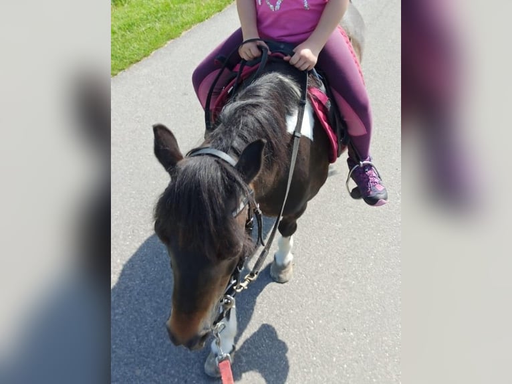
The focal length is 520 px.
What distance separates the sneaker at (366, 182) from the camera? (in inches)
about 67.1 inches
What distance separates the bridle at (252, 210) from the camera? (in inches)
about 44.7 inches
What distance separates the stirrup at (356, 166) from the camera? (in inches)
about 67.9 inches
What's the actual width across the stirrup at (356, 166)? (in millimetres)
about 111 millimetres
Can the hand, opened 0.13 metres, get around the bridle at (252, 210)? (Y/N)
N
